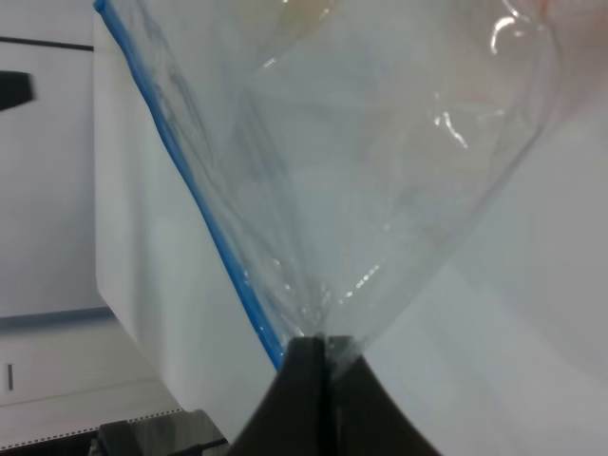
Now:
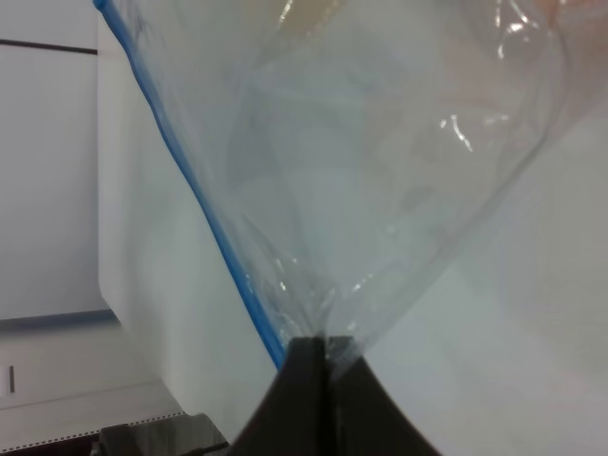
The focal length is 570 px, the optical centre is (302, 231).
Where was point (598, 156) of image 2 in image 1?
[594, 155]
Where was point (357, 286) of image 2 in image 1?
[354, 285]
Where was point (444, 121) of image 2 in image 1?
[438, 118]
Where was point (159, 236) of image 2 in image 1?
[156, 233]
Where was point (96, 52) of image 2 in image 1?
[92, 49]
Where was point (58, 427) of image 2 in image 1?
[56, 425]
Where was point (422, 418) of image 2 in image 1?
[418, 415]
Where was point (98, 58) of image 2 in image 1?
[94, 54]
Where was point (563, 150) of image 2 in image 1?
[559, 149]
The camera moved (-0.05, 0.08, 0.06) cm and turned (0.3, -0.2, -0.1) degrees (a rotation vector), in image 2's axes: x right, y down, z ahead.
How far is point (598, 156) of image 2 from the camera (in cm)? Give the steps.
Match in image 1: (594, 155)
Lens distortion: small
Without the rotation = (594, 155) rotated by (-0.3, 0.2, 0.1) degrees = (596, 158)
Disparity in x = 596 - 598 = -2 px, too small to triangulate
Depth by eye ≈ 18.4 cm
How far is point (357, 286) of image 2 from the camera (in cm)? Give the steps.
Match in image 1: (354, 285)
Lens distortion: small
Without the rotation = (354, 285) rotated by (-0.3, 0.2, 0.1) degrees = (356, 288)
Disparity in y = 288 - 286 = 2 px, too small to triangulate
Depth by eye ≈ 29.1 cm
